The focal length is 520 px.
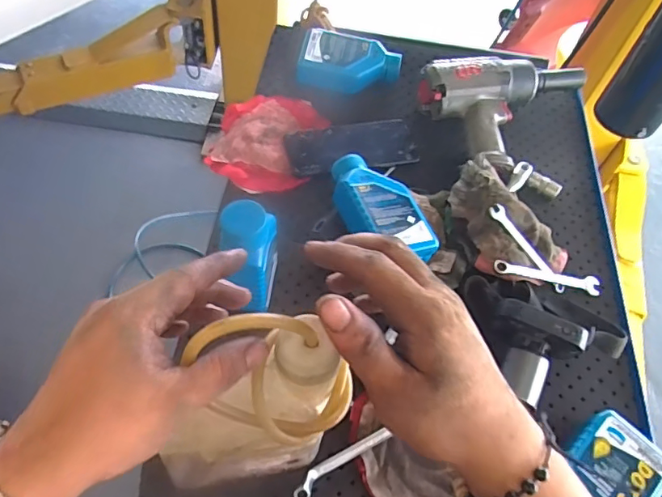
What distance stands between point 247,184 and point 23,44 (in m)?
1.915

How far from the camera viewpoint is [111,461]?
242 millimetres

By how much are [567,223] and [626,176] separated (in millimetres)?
1338

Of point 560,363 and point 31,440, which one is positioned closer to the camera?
point 31,440

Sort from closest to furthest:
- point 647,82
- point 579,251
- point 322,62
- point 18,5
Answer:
point 579,251 < point 322,62 < point 18,5 < point 647,82

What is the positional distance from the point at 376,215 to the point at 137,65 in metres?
1.252

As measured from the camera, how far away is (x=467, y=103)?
2.265 feet

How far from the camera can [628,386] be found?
0.540m

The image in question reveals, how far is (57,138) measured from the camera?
1.734 metres

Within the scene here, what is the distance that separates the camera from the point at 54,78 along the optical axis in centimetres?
139.5

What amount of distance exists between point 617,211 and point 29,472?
1894 millimetres

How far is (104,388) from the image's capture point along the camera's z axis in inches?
9.58

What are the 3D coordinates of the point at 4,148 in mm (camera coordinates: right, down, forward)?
(-1046, -320, 1621)

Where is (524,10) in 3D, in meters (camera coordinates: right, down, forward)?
(0.596, -0.734, 1.636)

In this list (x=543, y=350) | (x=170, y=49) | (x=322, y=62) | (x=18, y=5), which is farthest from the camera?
(x=170, y=49)

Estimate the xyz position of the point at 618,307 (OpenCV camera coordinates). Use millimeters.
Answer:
(316, 65, 587)

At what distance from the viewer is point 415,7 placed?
1.821 meters

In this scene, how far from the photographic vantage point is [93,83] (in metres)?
1.467

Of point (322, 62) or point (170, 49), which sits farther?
point (170, 49)

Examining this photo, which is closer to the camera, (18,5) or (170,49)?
(18,5)

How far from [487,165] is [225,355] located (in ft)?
1.442

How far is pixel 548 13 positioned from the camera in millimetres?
2024

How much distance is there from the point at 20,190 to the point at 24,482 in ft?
5.860
